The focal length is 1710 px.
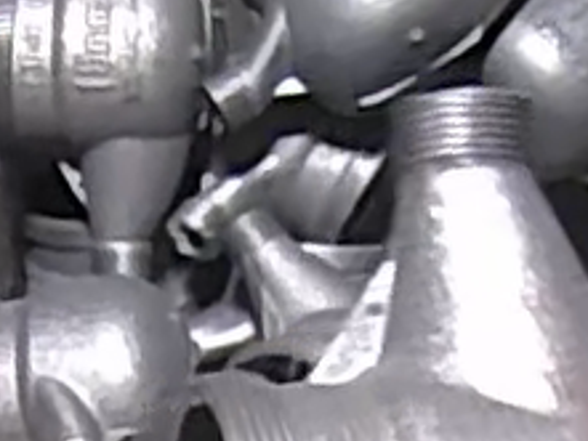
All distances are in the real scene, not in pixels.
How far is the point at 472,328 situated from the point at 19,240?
46.5cm

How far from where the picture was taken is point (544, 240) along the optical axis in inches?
11.72

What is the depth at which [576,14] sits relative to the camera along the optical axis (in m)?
0.705

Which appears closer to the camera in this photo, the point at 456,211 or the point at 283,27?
the point at 456,211

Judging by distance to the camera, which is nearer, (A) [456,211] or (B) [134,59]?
(A) [456,211]

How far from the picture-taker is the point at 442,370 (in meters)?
0.288

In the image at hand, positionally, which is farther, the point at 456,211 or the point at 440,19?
the point at 440,19

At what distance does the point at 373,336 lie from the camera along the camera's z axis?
0.979 ft

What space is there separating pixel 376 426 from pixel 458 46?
40.8 centimetres

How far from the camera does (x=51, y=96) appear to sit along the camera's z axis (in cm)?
65.5

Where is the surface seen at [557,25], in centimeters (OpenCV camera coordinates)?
(10.6, -7.9, 70.4)

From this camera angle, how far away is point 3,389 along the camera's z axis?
607 millimetres

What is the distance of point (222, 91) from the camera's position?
2.168 ft

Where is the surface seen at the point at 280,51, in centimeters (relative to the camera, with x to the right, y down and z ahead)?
(-0.5, -6.5, 65.9)

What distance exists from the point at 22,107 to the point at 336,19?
0.126m

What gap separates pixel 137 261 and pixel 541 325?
409 mm

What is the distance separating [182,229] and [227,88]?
6.9 centimetres

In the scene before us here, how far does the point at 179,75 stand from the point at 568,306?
1.273 feet

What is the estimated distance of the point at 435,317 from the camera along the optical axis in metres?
0.294

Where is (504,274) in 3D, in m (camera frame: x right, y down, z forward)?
(0.036, 0.009, 0.296)

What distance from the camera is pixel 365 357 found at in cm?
29.8
